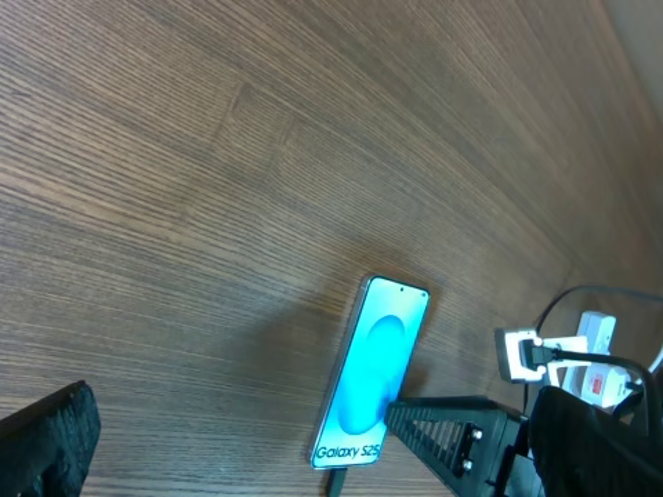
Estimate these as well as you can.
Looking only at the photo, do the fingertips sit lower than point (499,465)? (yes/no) no
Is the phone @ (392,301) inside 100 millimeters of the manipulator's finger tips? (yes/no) no
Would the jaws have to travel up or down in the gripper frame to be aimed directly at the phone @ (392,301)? down
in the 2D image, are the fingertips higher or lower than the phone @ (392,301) lower
